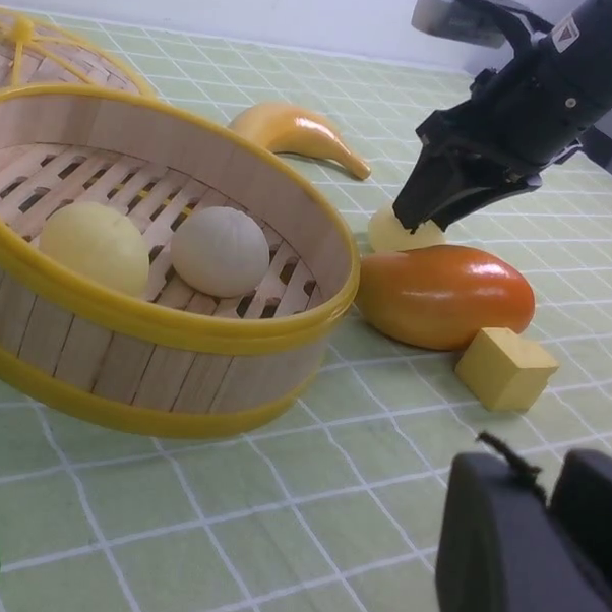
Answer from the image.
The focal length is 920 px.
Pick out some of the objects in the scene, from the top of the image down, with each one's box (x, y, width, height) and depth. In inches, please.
- yellow banana: [229, 102, 142, 78]; 27.0 in
- white round object: [169, 206, 101, 92]; 17.6 in
- orange vegetable: [356, 244, 179, 107]; 20.5 in
- yellow cube: [454, 328, 105, 84]; 20.0 in

